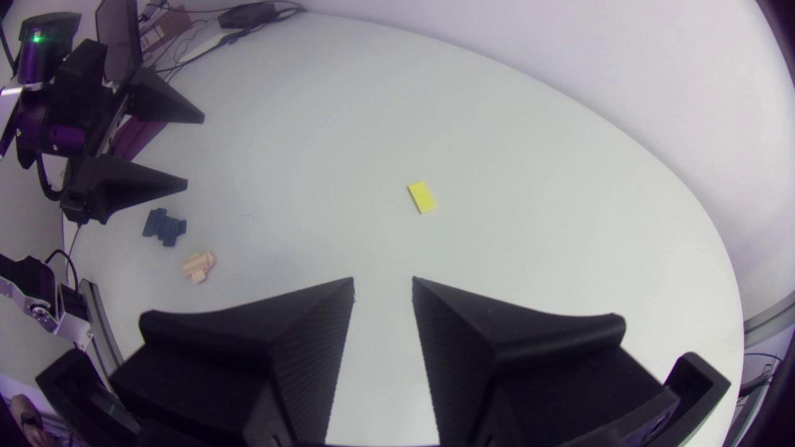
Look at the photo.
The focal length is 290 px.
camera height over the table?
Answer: approximately 296 mm
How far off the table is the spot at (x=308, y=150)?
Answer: approximately 0 mm
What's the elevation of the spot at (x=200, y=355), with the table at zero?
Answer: approximately 240 mm
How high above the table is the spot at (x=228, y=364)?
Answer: approximately 239 mm
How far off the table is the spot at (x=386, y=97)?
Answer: approximately 0 mm
